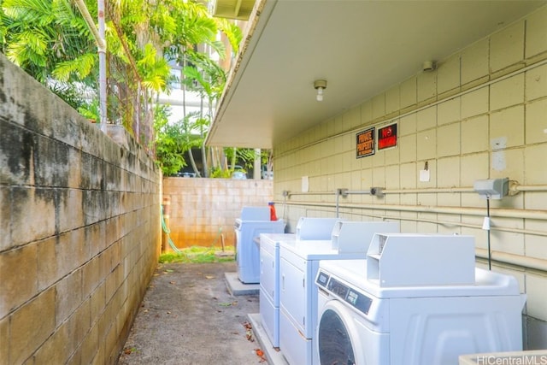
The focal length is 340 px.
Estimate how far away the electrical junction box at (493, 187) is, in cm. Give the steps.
Endpoints: (473, 188), (508, 186)
True size: about 18.3 cm
Apparent size = sqrt((508 - 473)^2 + (188 - 186)^2) = 35 px
Depth = focal length * true size / apparent size = 340 * 18.3 / 35 = 177.8 cm
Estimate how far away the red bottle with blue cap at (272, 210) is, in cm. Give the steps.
Endpoints: (271, 201), (273, 220)
True size: about 32.0 cm
Apparent size = sqrt((273 - 271)^2 + (220 - 201)^2) = 19 px
Depth = focal length * true size / apparent size = 340 * 32.0 / 19 = 572.6 cm
